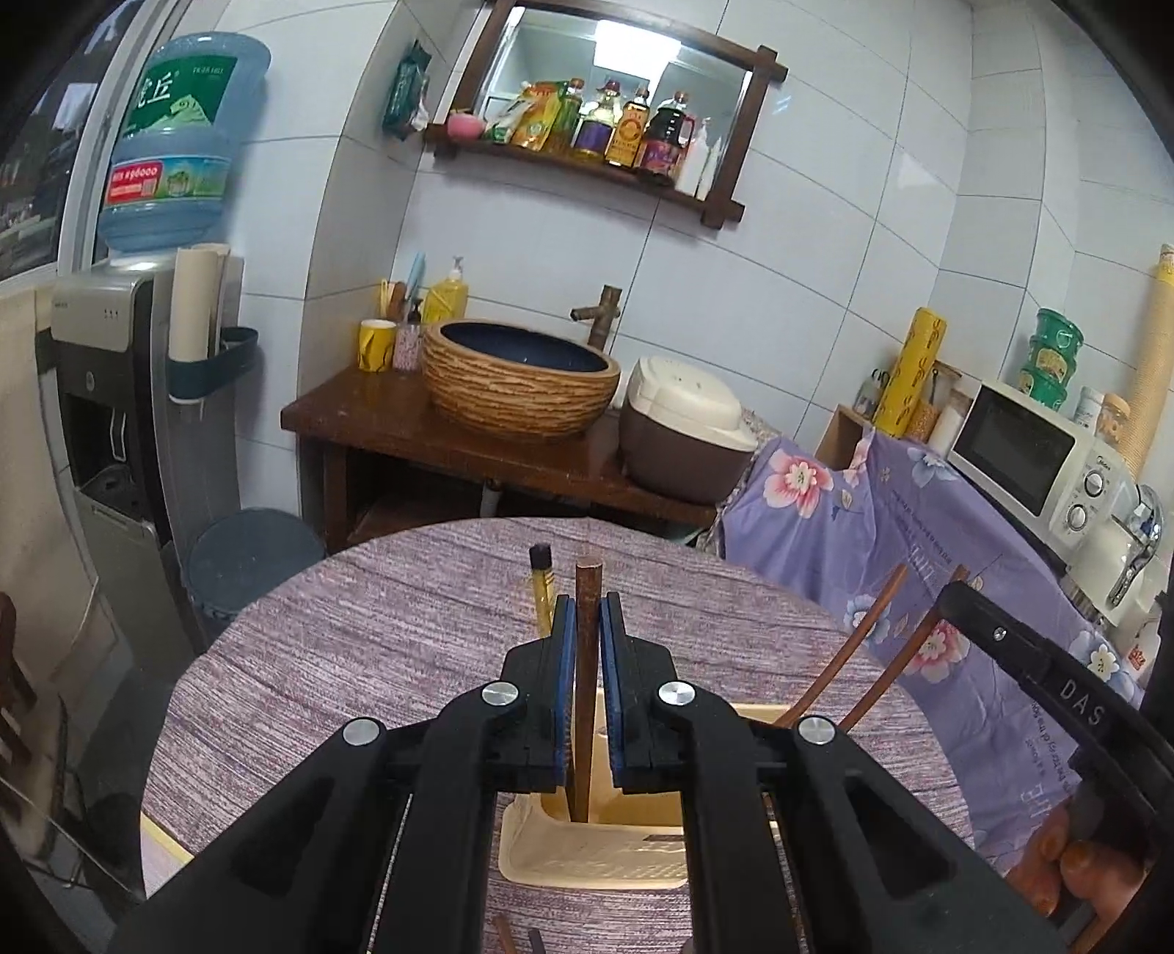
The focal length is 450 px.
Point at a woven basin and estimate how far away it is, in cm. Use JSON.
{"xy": [503, 379], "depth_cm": 67.5}
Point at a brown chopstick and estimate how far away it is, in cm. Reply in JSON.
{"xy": [931, 617], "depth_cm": 14.9}
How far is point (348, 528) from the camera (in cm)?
79.6
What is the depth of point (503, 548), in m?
0.505
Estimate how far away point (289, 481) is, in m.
0.771
